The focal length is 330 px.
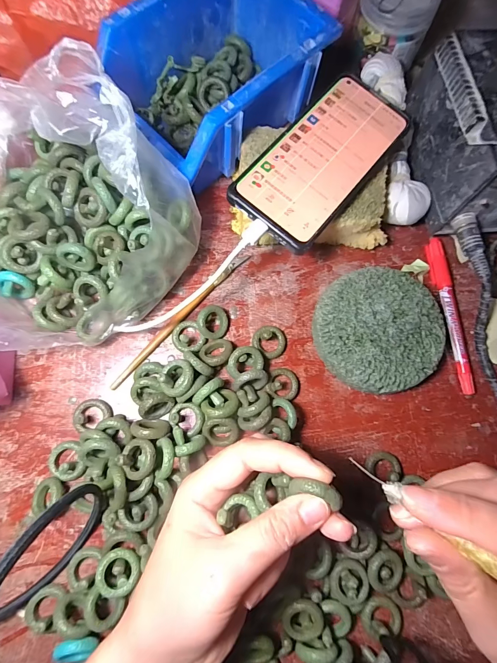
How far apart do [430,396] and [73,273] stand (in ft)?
1.016

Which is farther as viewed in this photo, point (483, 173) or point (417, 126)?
point (417, 126)

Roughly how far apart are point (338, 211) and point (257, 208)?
64 millimetres

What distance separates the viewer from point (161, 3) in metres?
0.253

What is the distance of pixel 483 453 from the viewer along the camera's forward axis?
10.58 inches

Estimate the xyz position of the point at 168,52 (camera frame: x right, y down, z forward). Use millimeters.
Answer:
(-70, -244, 286)

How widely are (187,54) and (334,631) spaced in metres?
0.484

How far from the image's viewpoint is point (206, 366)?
0.246 meters

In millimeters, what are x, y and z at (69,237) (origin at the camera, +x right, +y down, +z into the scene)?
(-141, -74, 257)

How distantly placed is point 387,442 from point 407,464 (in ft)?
0.072

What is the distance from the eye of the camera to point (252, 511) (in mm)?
179

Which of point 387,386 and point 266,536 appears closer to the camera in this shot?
point 266,536

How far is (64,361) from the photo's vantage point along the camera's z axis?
26.3 cm

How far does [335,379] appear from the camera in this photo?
273 millimetres

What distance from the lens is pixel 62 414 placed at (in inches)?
10.04

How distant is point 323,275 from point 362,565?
0.226 meters

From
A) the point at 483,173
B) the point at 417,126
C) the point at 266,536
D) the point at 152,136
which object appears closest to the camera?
the point at 266,536

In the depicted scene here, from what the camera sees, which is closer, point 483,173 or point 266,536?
point 266,536

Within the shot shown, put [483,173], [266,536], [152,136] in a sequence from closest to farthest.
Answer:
[266,536] → [483,173] → [152,136]

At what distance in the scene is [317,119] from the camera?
0.265m

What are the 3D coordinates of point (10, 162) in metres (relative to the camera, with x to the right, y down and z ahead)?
(-0.193, -0.137, 0.265)

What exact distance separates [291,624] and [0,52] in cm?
46.1

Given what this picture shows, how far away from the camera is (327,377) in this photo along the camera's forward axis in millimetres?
274
